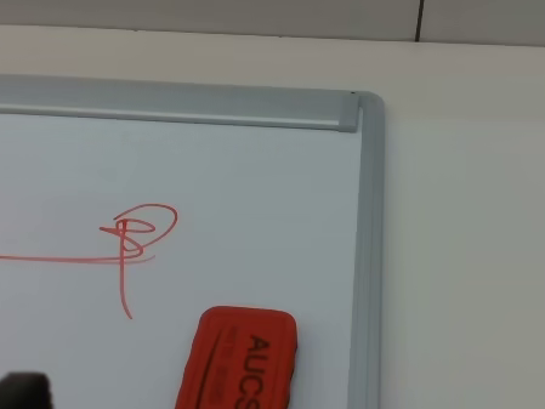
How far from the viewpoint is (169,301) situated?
0.461 meters

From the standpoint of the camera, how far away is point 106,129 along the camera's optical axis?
1.905ft

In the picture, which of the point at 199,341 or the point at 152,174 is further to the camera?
the point at 152,174

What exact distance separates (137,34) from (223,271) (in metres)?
0.294

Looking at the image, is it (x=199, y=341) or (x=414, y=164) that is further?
(x=414, y=164)

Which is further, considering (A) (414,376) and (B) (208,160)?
(B) (208,160)

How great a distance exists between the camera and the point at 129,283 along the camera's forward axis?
0.473m

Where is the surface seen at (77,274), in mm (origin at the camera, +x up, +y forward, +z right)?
(-46, 480, -126)

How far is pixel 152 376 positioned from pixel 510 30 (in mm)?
422

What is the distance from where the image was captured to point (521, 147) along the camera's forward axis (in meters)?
0.544

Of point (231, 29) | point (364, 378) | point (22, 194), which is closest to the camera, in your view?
point (364, 378)

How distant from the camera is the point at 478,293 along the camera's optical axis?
453 millimetres

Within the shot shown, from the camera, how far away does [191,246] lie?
0.491m

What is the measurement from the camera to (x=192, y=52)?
65.2 cm

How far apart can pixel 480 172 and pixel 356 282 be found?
13.9cm

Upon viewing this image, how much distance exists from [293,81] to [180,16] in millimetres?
126

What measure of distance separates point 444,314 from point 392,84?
0.770 ft

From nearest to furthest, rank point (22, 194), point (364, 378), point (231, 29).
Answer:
1. point (364, 378)
2. point (22, 194)
3. point (231, 29)

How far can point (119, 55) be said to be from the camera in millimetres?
652

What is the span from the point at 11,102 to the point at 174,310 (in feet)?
0.847

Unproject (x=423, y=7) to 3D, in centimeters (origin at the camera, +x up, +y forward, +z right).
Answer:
(16.7, 62.3, 12.8)

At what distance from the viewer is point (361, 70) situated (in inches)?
24.49

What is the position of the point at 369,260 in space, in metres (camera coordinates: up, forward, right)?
(-0.036, 0.474, 0.063)
